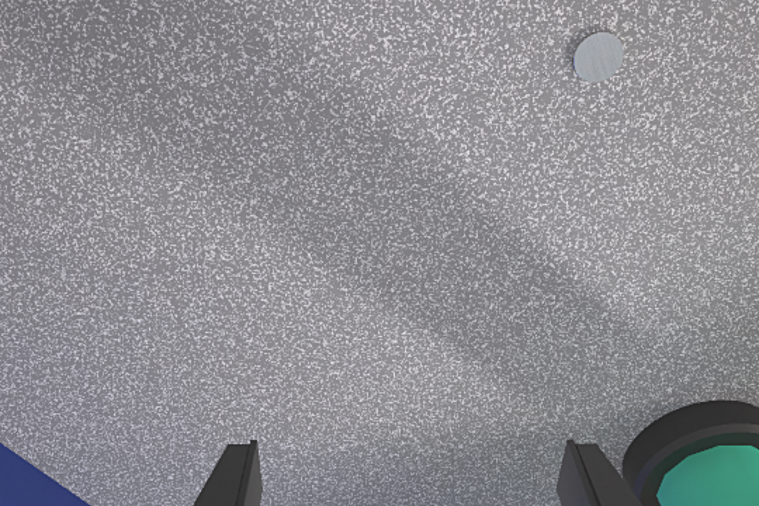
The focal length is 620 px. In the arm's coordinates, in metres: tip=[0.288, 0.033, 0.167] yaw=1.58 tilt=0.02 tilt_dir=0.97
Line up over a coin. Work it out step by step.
Coin: pixel (598, 56)
Where the gripper would land: (385, 177)
Gap right in the image ≈ 0.081 m
Gap up in the image ≈ 0.052 m
Image right, in the arm's axes = (cos(yaw), sin(yaw)) = (cos(1.58), sin(1.58)) = (-0.009, 1.000)
Image up, in the arm's axes = (-sin(yaw), cos(yaw)) = (-1.000, -0.009)
Move = gap right × image right + gap up × image up = 0.081 × (-0.009, 1.000) + 0.052 × (-1.000, -0.009) = (-0.053, 0.081) m
New position = tip + move = (0.288, 0.033) + (-0.053, 0.081) = (0.235, 0.114) m
Length of the move = √((-0.053)² + 0.081²) = 0.097 m
Already lined up (within 0.02 m)? 0.097 ≥ 0.02, so no
